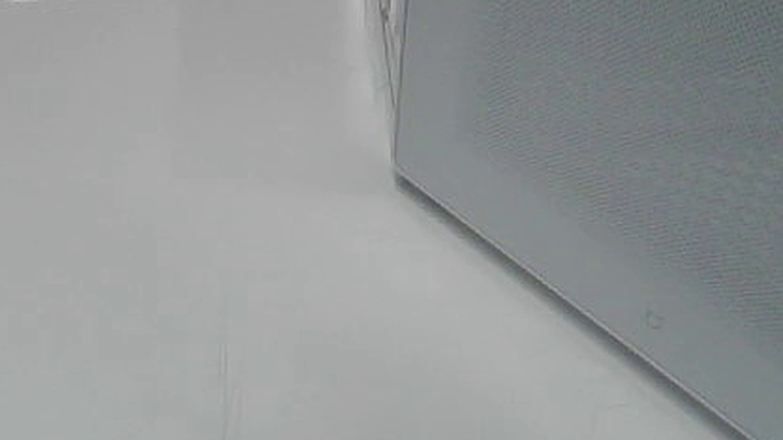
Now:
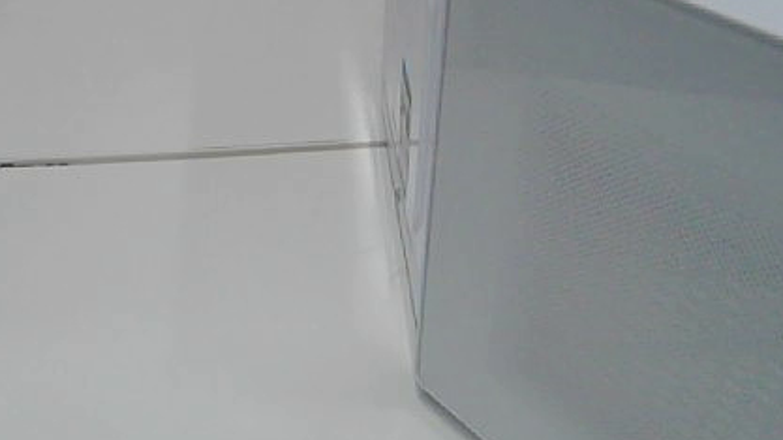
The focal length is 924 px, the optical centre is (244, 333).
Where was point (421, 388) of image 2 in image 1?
[397, 173]
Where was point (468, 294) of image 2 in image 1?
[437, 70]
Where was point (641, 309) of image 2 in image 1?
[579, 49]
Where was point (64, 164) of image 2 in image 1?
out of view
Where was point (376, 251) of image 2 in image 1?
[362, 69]
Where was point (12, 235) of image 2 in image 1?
[22, 57]
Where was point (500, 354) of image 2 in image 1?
[464, 125]
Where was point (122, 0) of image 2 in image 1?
out of view
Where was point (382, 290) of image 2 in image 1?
[365, 102]
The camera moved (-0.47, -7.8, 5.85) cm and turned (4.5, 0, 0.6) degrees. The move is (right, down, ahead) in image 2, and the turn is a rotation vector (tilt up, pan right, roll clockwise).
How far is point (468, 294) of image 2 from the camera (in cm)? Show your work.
Match in image 1: (437, 70)
Lens distortion: small
Without the rotation = (437, 70) rotated by (-4.5, 0, -0.6) degrees = (431, 145)
Shift in y = 145 - 294 = -149 px
Pixels from centre = 145 - 333 = -188 px
Depth = (focal length * move down - pixels from centre * move ahead) / shift = (924 * (-7.8) - (-188) * 5.85) / (-149) = (-7207.2 - (-1099.8)) / (-149) = -6107.4 / (-149) = 41.0 cm
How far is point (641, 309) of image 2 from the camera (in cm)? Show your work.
Match in image 1: (579, 49)
Lens distortion: small
Without the rotation = (579, 49) rotated by (-4.5, 0, -0.6) degrees = (569, 123)
Shift in y = 123 - 309 = -186 px
Pixels from centre = 123 - 333 = -210 px
Depth = (focal length * move down - pixels from centre * move ahead) / shift = (924 * (-7.8) - (-210) * 5.85) / (-186) = (-7207.2 - (-1228.5)) / (-186) = -5978.7 / (-186) = 32.1 cm
